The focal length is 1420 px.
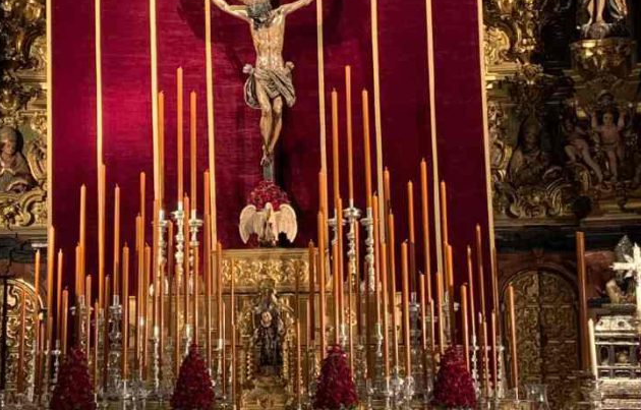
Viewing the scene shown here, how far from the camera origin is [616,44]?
46.8ft

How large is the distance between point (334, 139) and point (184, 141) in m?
2.13

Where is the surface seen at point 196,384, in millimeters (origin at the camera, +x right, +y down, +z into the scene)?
(-863, 1250, 9926)

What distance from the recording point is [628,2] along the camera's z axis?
14.5m

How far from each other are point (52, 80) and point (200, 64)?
4.82 feet

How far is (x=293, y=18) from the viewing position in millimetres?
14205

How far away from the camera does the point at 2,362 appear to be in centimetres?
1402

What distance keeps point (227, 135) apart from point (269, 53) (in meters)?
0.94

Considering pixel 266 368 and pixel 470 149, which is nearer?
pixel 266 368

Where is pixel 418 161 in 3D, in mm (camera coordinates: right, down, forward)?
(961, -429, 13969)

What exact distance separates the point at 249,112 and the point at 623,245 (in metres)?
3.81

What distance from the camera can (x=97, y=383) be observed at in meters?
10.9

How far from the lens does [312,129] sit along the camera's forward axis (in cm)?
1410

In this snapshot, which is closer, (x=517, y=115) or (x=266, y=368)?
(x=266, y=368)

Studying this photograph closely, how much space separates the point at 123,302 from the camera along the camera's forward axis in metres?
10.7

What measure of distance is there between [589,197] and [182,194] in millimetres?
4296

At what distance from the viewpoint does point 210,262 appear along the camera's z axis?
1068 cm

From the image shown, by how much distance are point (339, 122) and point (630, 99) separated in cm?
300

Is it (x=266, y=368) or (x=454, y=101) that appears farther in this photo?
(x=454, y=101)

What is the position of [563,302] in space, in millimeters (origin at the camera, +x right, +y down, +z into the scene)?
(2470, 994, 14612)

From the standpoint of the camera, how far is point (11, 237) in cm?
1433
